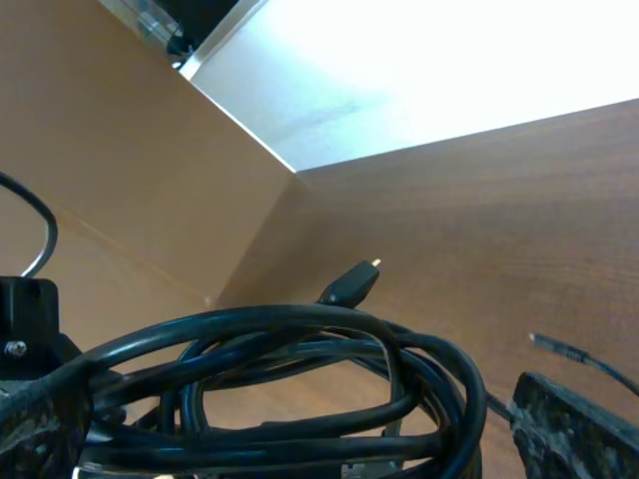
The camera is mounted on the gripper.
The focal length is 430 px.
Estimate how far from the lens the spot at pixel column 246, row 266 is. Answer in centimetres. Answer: 106.4 centimetres
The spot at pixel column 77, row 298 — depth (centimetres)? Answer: 90.9 centimetres
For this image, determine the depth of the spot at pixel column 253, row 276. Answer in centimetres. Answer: 100.7 centimetres
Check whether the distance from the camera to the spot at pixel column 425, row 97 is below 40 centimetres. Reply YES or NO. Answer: NO
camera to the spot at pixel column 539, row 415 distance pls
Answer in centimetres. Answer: 8.6 centimetres
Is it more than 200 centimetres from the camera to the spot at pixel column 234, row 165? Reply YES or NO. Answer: NO
